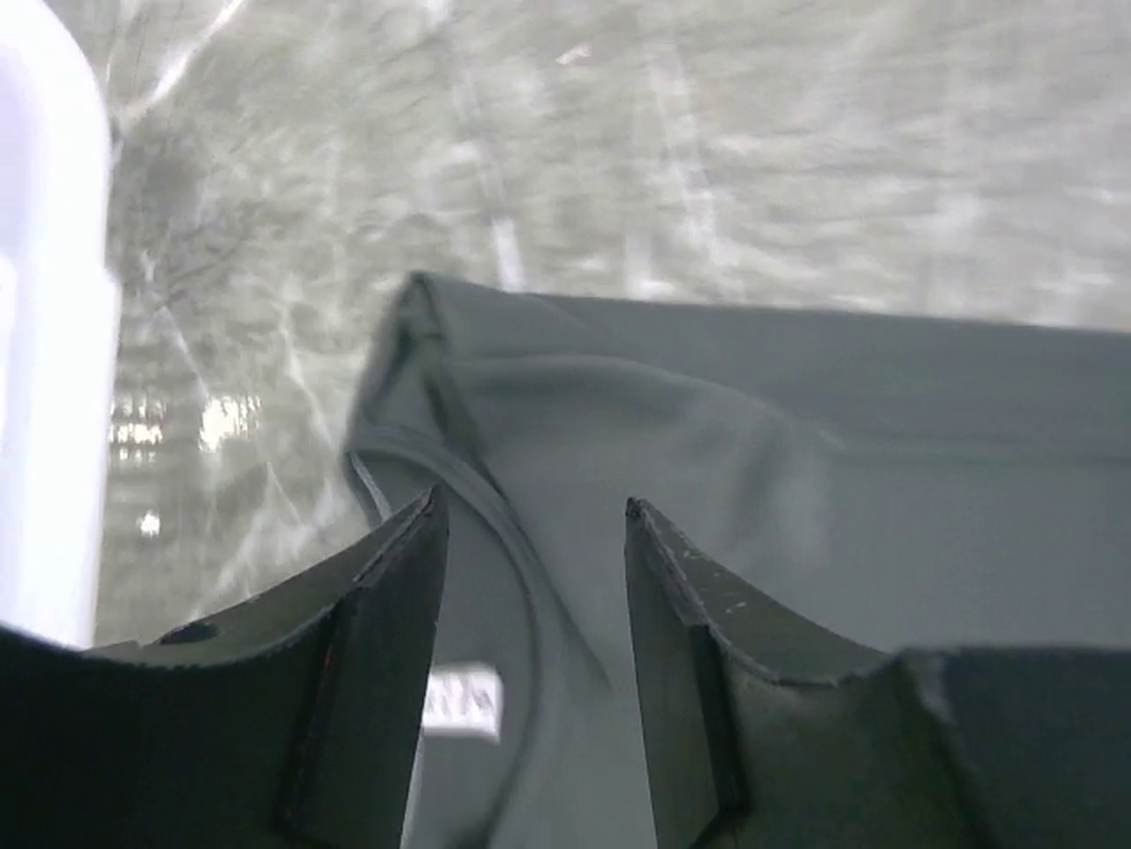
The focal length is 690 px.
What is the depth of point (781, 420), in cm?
34.0
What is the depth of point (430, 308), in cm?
27.4
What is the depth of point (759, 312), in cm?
33.6
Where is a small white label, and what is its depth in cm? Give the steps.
Position in the image: (465, 694)
Edges: (461, 734), (466, 665)
Span in the image = sqrt((466 - 461)^2 + (734 - 665)^2) = 69 px
Physical span ≈ 2.7 cm
Distance from the camera = focal length * physical span / span in the image = 690 * 2.7 / 69 = 27.0 cm
